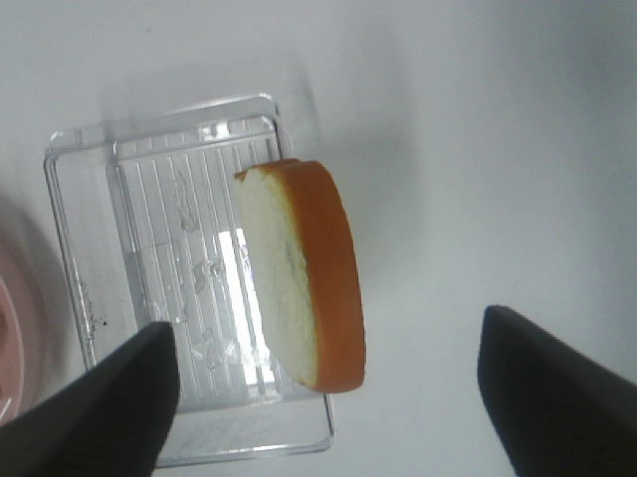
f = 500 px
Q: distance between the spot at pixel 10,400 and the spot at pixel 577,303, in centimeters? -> 37.1 cm
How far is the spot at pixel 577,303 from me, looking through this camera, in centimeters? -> 29.9 cm
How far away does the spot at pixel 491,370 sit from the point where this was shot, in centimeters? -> 11.1 cm
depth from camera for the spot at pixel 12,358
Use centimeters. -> 33.7 cm
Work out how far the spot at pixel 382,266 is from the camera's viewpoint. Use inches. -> 12.2 in
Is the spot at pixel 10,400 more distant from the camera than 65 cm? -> no
